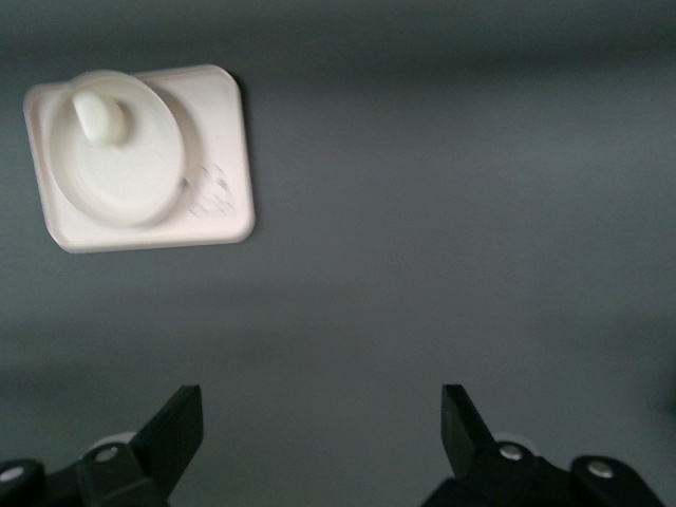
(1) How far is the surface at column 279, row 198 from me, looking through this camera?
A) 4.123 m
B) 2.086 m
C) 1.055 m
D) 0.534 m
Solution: D
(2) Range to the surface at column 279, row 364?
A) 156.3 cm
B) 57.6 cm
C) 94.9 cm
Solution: B
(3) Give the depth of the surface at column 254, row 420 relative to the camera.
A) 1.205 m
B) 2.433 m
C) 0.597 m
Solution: C
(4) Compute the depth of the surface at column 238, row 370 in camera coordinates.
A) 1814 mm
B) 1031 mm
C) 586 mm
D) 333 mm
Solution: C
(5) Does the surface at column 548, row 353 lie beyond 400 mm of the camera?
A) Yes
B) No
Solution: A
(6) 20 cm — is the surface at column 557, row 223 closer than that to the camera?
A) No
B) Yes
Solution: A
